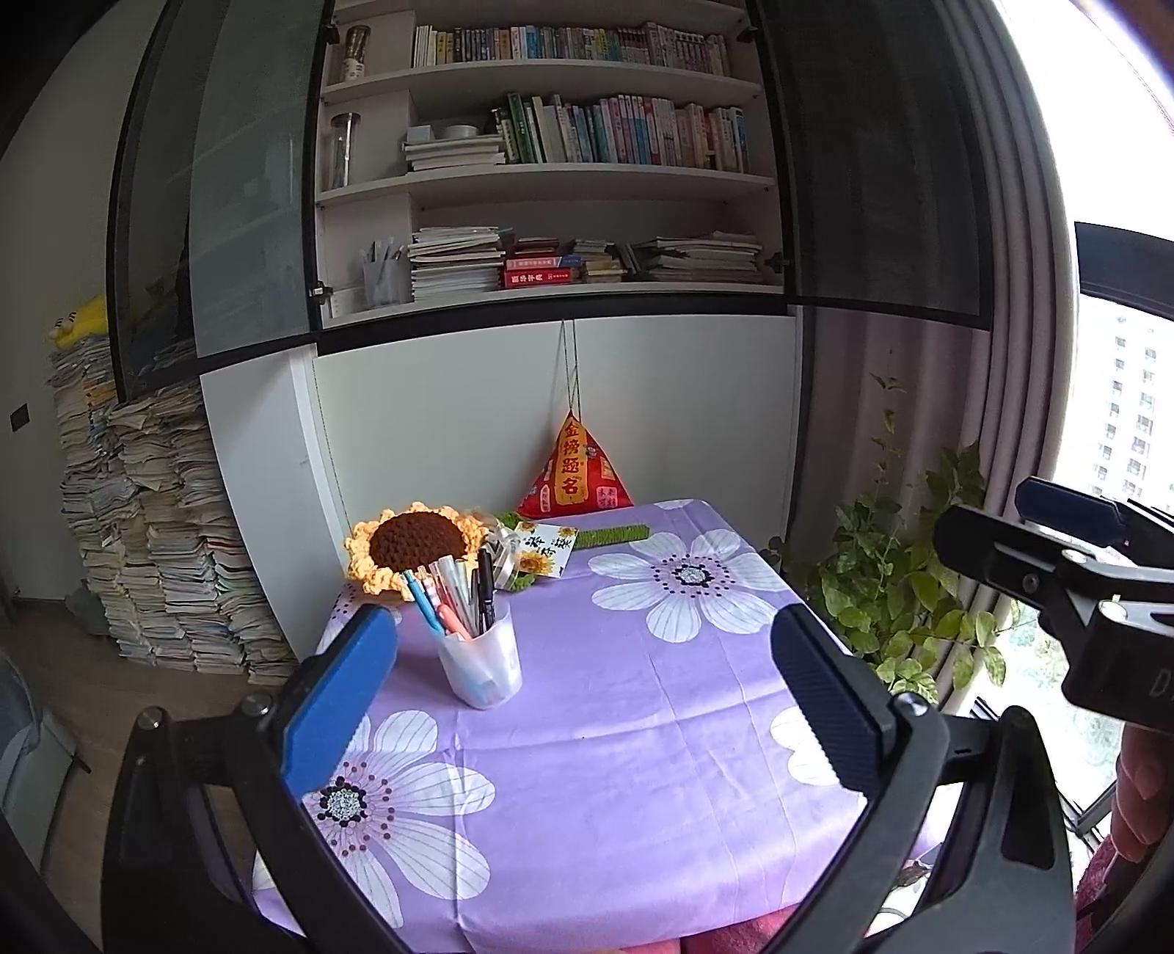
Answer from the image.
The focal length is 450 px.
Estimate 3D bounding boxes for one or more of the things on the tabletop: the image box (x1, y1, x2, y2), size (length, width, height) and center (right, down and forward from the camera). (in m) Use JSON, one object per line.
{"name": "white plastic pen cup", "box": [439, 597, 522, 710], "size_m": [0.083, 0.041, 0.087], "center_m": [-0.087, 0.167, 0.384]}

